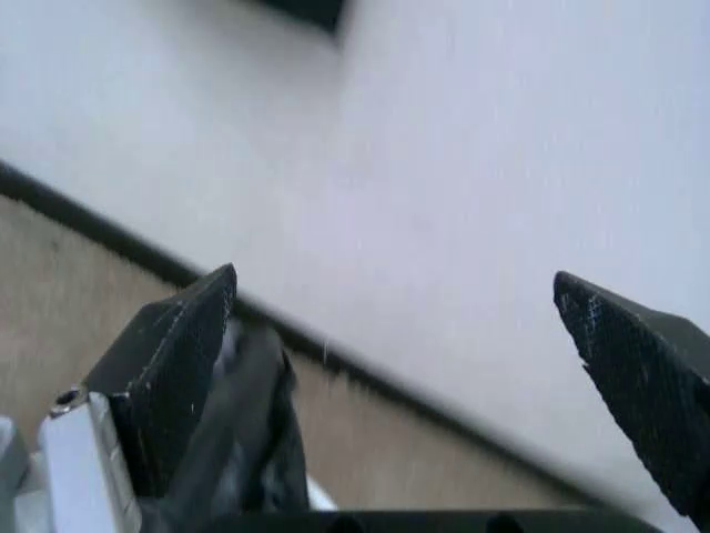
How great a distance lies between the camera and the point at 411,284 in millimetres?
483

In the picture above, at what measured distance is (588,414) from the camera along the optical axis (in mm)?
536

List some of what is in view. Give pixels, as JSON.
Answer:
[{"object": "bag", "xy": [250, 434]}]

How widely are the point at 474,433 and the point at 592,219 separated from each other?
37.1 cm

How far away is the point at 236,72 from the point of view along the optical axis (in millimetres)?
384

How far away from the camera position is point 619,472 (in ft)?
1.944

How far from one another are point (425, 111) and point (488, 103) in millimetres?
59

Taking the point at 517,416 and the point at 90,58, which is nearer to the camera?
the point at 90,58

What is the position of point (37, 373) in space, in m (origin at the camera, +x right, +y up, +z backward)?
(-0.415, -0.106, -0.473)

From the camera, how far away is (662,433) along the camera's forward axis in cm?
8.1

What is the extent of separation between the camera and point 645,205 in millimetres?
353

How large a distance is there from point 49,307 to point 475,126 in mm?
600

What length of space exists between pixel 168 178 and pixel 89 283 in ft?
0.659

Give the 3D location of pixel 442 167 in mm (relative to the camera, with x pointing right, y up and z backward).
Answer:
(98, 80, -385)

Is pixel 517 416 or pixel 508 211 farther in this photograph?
pixel 517 416

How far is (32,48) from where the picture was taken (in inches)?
16.86

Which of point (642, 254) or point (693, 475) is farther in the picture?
point (642, 254)

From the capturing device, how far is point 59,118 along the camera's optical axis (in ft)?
1.563
